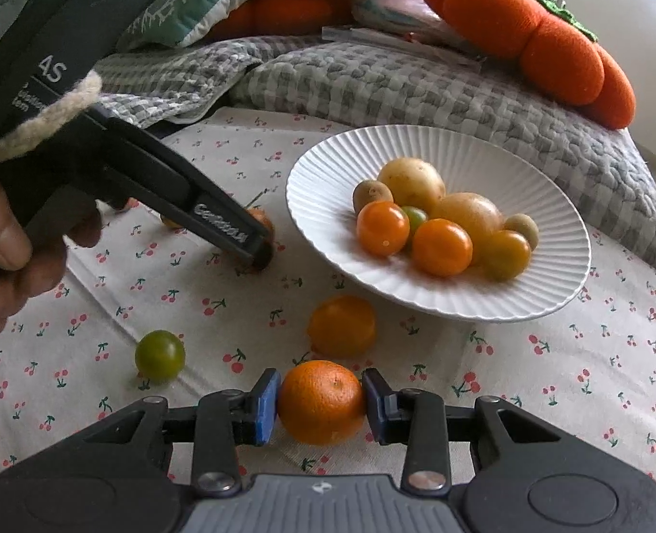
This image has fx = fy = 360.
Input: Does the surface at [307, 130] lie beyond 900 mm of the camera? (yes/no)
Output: No
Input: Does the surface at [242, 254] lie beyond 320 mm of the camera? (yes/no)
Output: No
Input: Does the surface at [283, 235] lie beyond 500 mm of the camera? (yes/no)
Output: No
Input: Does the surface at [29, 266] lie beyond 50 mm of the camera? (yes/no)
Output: Yes
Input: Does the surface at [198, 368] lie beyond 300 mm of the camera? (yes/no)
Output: No
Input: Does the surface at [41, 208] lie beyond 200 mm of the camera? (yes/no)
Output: No
